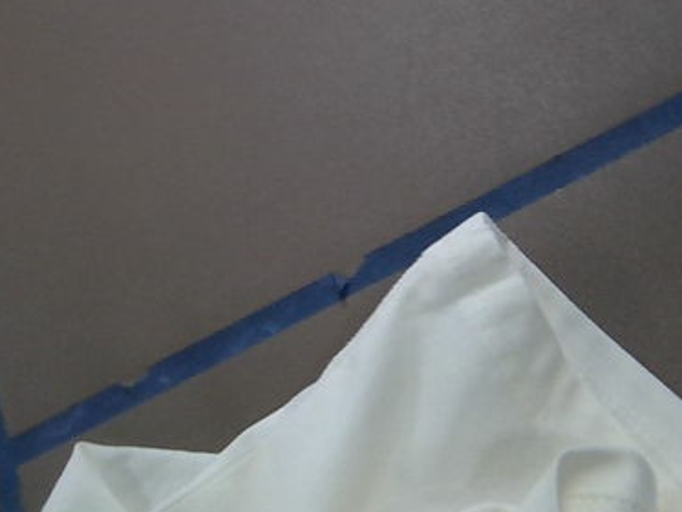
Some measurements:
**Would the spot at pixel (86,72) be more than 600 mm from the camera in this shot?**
no

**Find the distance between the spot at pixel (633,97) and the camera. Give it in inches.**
10.6 in

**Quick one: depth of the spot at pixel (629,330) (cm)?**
24.3 cm

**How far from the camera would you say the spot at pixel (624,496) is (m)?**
0.191 m

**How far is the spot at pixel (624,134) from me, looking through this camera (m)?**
0.264 m

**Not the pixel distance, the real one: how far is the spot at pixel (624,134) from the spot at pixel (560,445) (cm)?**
9.8 cm

